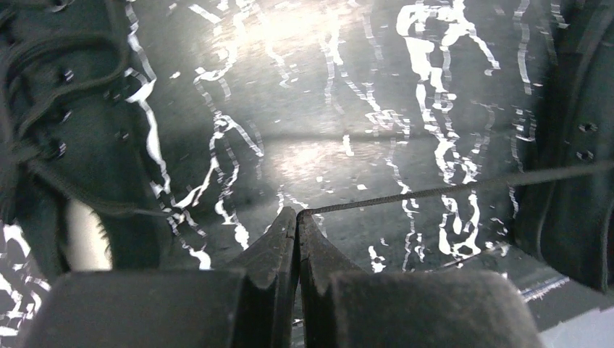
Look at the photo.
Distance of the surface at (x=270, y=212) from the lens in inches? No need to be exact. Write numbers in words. nine inches
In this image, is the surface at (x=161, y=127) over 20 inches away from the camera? no
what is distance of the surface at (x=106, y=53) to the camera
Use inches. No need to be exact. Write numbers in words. six inches
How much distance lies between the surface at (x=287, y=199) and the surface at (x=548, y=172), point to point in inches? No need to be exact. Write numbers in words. nine inches
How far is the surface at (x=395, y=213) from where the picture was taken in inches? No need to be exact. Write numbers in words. ten inches
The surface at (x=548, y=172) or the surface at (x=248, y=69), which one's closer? the surface at (x=248, y=69)
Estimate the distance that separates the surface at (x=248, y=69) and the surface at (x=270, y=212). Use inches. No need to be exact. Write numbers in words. four inches
